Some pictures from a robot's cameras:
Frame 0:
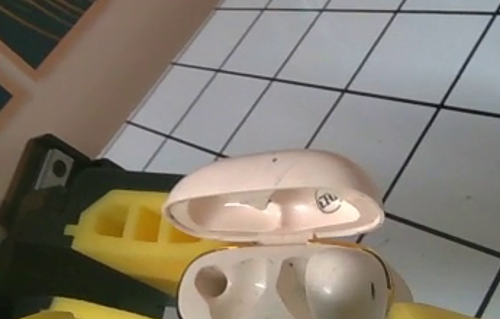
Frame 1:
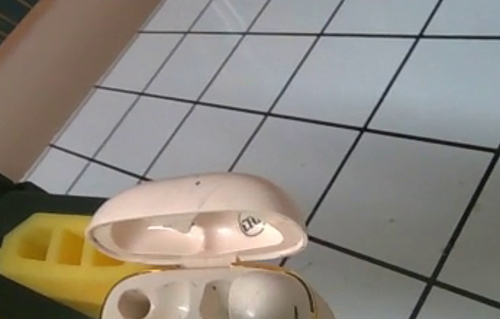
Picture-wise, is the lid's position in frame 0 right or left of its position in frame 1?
right

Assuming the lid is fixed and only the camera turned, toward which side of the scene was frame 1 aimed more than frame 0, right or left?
right

